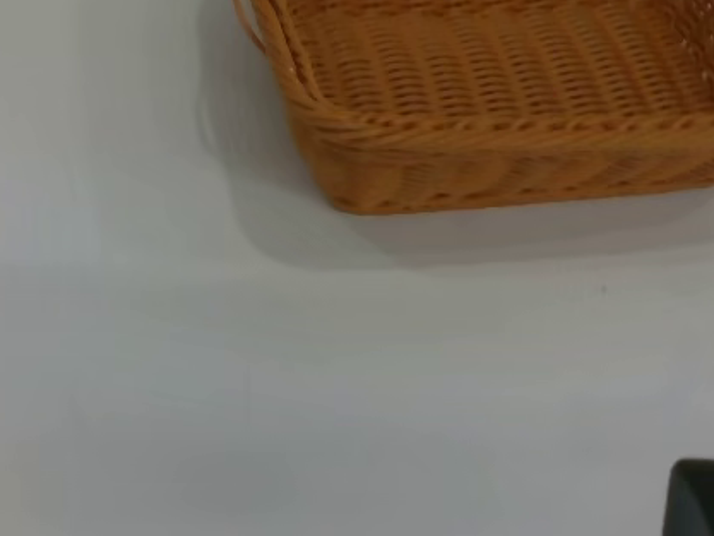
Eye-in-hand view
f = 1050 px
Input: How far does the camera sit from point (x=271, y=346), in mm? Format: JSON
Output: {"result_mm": 432}
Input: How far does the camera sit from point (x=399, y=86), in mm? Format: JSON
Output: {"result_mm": 525}
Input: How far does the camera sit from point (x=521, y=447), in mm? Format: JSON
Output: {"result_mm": 428}
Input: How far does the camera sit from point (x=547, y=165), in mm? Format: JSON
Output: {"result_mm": 446}
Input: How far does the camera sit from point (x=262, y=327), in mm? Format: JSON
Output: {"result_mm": 436}
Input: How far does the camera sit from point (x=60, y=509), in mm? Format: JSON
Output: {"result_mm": 378}
